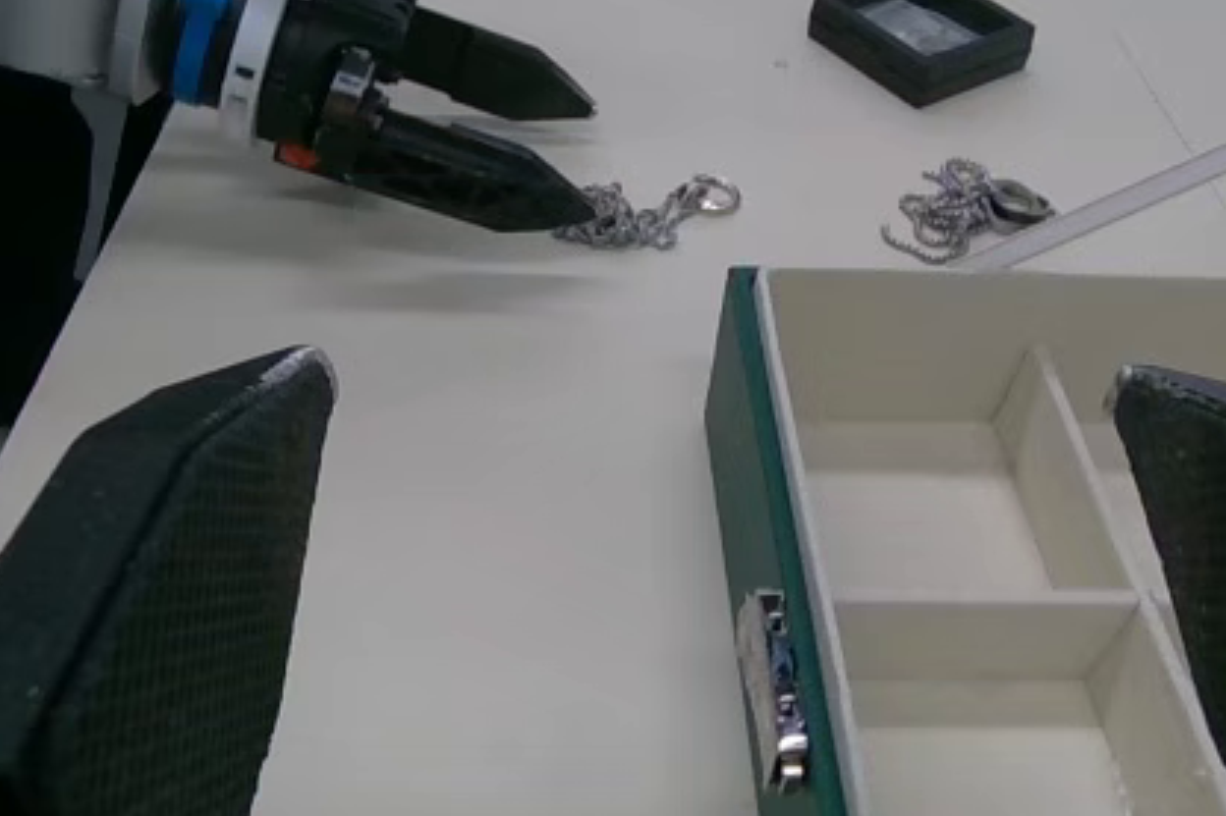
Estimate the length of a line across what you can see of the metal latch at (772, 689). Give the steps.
Real size ~ 3.5 cm
Endpoints: (754, 593), (792, 790)
Apparent size = sqrt((792 - 754)**2 + (790 - 593)**2) = 201 px
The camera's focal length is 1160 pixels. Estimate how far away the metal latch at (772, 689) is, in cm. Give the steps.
Distance = focal length * real size / apparent size = 1160 * 3.5 / 201 = 20.2 cm
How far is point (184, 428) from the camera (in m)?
0.07
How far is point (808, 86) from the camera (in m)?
0.45
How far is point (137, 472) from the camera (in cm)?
7.0
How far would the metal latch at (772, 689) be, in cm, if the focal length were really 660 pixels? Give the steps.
Distance = focal length * real size / apparent size = 660 * 3.5 / 201 = 11.5 cm
